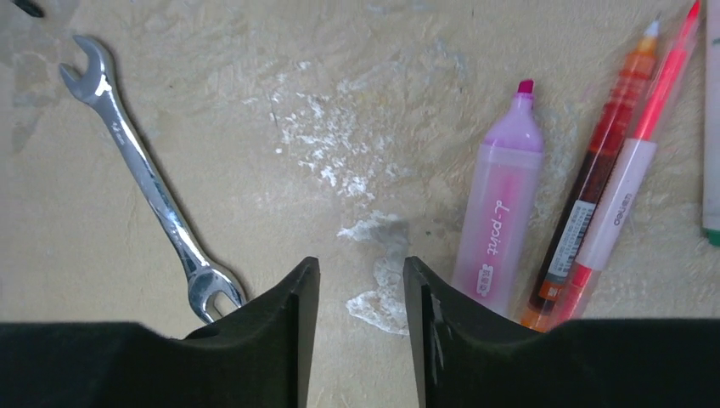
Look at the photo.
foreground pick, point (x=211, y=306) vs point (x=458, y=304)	point (x=458, y=304)
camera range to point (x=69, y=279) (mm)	236
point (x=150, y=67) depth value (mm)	188
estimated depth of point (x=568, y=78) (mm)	134
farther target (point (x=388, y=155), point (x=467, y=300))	point (x=388, y=155)
